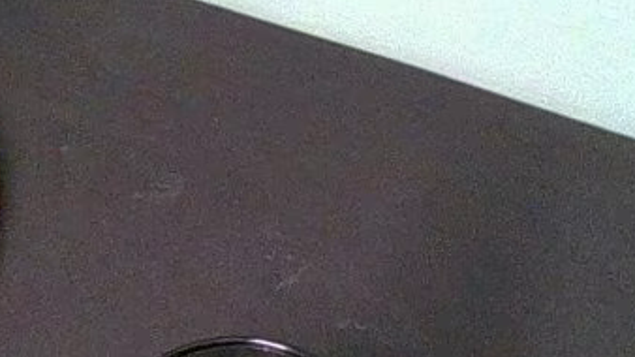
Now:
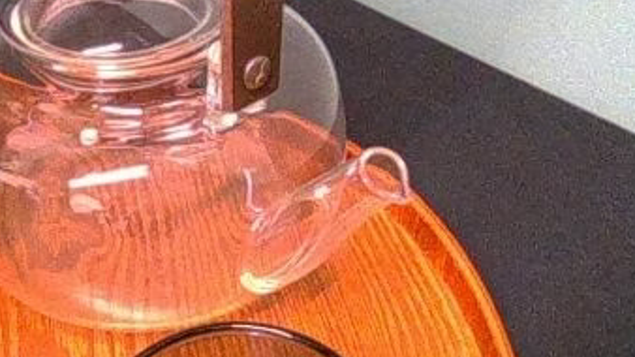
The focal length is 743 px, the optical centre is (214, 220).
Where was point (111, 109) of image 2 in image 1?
out of view
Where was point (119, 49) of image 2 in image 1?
out of view
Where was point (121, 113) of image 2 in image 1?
out of view
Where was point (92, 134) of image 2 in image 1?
out of view
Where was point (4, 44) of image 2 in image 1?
out of view
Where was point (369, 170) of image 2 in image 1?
out of view
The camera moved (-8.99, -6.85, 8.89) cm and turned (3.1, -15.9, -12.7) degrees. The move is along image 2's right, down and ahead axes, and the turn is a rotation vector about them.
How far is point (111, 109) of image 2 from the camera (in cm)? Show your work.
In image 1: out of view, so can't triangulate
Estimated depth ~ 21.1 cm
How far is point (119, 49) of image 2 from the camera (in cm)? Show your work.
In image 1: out of view, so can't triangulate
Estimated depth ~ 21.4 cm
